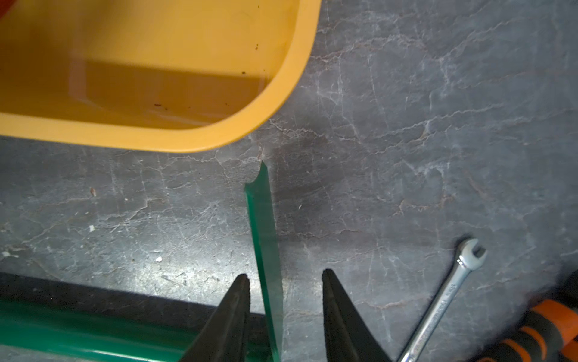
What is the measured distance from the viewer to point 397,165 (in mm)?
151

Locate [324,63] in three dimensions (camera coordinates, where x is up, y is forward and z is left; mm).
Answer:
(76, 148, -30)

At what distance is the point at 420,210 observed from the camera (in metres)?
0.152

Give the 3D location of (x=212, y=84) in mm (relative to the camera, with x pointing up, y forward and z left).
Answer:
(60, 144, 51)

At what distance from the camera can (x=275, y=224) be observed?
0.493 ft

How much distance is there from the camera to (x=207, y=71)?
14.4 cm

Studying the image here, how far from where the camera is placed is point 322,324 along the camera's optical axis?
6.00 inches

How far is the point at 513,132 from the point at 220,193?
8.79 inches

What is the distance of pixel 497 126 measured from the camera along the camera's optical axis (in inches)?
5.95

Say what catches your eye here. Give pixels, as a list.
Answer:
- green blade (265, 234)

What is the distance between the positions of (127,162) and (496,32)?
11.27 inches

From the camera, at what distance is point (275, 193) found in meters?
0.150

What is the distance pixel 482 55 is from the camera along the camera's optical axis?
15.0 cm

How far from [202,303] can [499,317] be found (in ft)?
0.742

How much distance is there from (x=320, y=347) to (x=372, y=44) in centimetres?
21.3
